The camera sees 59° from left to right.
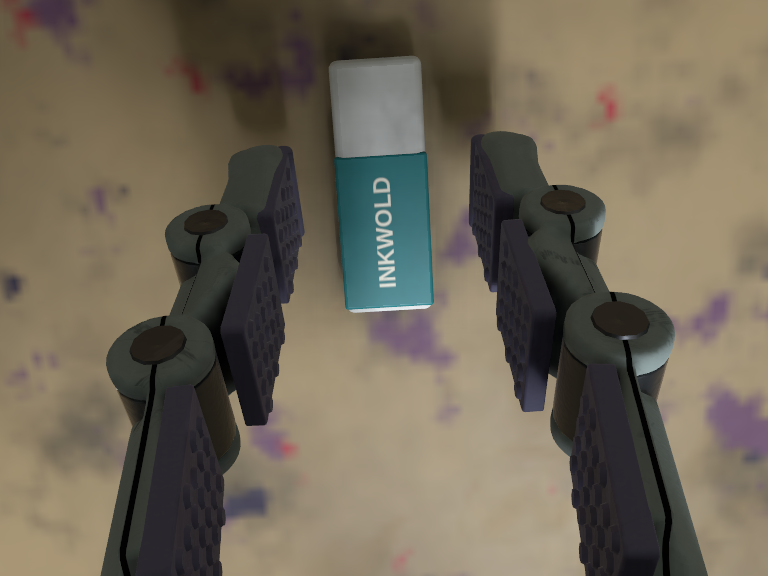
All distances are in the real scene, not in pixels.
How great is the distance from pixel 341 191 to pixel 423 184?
20mm

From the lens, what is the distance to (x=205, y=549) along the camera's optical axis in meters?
0.09

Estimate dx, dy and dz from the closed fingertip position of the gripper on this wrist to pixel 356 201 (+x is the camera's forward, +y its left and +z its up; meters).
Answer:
(0.028, 0.007, 0.009)

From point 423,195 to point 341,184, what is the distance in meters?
0.02

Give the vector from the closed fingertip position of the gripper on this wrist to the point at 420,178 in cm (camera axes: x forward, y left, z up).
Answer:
(2.7, -0.9, 1.5)

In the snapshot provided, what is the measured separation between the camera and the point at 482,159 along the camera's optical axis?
138mm

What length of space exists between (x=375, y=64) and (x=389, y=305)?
5.8 centimetres

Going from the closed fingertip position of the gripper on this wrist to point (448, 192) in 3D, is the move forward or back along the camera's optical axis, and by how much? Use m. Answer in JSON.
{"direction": "forward", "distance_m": 0.039}

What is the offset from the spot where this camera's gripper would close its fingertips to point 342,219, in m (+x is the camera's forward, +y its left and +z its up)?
(0.029, 0.011, 0.005)

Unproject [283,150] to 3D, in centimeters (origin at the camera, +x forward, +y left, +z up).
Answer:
(14.5, 2.1, 2.9)

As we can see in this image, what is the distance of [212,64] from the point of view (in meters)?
0.17

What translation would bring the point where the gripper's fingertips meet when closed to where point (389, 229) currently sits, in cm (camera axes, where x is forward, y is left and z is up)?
(3.0, -0.1, 0.2)

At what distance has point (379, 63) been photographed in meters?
0.16

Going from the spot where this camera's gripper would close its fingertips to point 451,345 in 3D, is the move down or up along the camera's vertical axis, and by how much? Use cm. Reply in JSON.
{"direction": "down", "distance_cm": 2.8}

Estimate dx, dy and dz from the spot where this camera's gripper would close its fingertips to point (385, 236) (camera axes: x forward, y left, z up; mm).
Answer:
(30, 0, 1)

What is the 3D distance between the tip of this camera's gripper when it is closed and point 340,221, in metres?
0.03

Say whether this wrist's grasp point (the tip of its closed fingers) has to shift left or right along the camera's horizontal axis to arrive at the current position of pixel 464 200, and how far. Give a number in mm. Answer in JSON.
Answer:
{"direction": "right", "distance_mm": 21}

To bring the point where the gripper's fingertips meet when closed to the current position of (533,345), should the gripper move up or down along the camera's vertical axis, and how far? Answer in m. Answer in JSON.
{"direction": "down", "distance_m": 0.021}

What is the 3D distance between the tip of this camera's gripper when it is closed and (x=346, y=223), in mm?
31

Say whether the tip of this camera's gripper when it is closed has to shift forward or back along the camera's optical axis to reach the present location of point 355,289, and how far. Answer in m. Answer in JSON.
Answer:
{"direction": "forward", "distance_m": 0.033}
